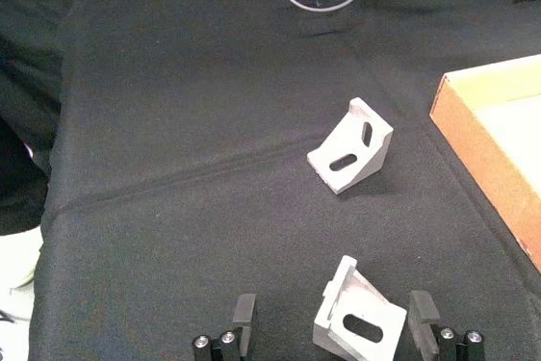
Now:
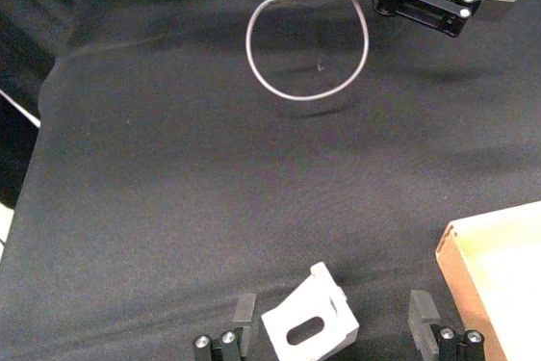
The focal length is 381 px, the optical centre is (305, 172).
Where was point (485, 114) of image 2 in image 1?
[451, 33]
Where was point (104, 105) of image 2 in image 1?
[132, 30]
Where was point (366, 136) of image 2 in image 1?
[363, 48]
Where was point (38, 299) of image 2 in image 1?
[107, 163]
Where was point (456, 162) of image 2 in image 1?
[435, 62]
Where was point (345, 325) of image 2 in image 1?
[382, 131]
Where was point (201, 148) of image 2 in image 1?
[229, 58]
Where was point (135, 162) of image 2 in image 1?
[172, 68]
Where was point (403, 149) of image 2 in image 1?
[394, 55]
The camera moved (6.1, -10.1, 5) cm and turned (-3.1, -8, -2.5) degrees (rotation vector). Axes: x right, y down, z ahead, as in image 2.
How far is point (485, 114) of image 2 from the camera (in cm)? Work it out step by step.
In image 1: (451, 33)
Lens distortion: small
Corrected for the turn = (451, 33) rotated by (3.1, 8, 2.5) degrees = (527, 7)
Disparity in y = 7 − 114 = -107 px
Pixels from centre = 7 − 172 = -165 px
Depth = (focal length × move down − pixels from centre × move ahead) / disparity = (381 × (-10.1) − (-165) × 5) / (-107) = (-3848.1 − (-825)) / (-107) = -3023.1 / (-107) = 28.3 cm
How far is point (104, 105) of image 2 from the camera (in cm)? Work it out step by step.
In image 1: (132, 30)
Lens distortion: small
Corrected for the turn = (132, 30) rotated by (3.1, 8, 2.5) degrees = (196, 8)
Disparity in y = 8 − 105 = -97 px
Pixels from centre = 8 − 172 = -164 px
Depth = (focal length × move down − pixels from centre × move ahead) / disparity = (381 × (-10.1) − (-164) × 5) / (-97) = (-3848.1 − (-820)) / (-97) = -3028.1 / (-97) = 31.2 cm
